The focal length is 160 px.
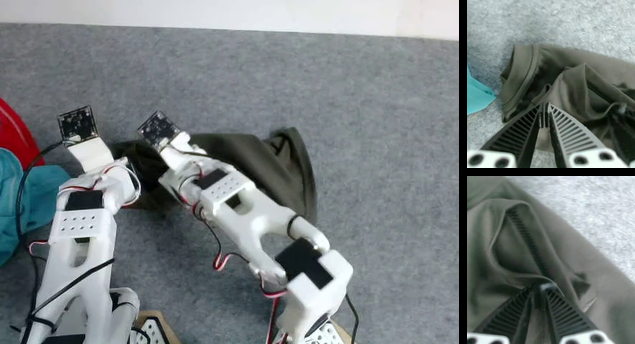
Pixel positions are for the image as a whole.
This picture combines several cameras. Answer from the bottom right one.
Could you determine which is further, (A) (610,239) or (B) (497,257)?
(A) (610,239)

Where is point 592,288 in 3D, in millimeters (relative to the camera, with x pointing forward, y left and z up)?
(146, -38, -26)

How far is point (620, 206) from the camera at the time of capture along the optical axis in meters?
0.184

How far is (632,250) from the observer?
0.564ft

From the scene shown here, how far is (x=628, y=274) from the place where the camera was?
0.163 metres

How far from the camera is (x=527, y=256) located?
140mm

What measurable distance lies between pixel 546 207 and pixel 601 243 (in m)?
0.070

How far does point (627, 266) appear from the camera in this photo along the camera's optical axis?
0.546 feet

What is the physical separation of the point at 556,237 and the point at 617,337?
0.103 m

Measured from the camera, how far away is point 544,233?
0.486 feet

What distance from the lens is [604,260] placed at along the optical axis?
15.7 centimetres

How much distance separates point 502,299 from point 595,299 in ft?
0.263

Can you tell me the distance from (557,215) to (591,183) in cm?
6.2

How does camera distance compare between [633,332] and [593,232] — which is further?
[593,232]

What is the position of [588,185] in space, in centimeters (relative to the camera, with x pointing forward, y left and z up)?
(18.5, -4.4, 8.7)

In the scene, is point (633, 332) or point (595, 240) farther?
point (595, 240)

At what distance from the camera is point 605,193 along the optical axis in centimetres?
18.6
